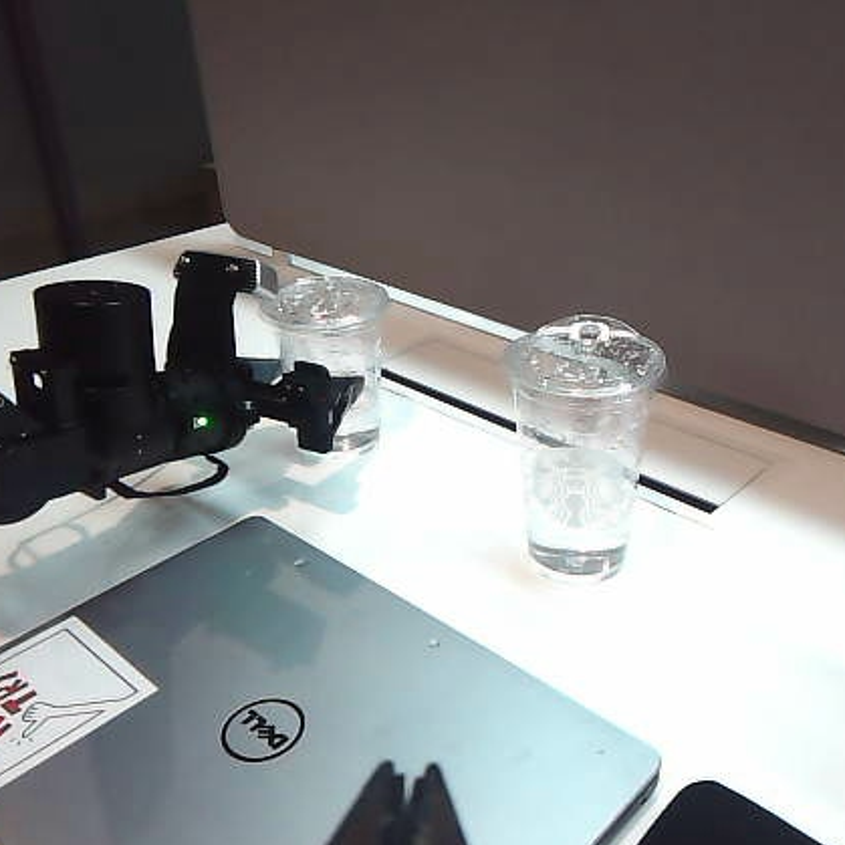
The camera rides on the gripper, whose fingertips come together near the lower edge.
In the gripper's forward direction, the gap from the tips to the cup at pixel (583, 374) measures 0.401 m.
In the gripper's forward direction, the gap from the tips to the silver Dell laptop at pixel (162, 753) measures 0.235 m.
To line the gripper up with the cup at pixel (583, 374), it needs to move 0.048 m to the right.
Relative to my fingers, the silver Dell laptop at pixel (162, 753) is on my left.
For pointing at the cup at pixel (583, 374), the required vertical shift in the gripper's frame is down.
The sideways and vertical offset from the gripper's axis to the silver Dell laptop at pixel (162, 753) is 0.158 m to the left and 0.276 m down.
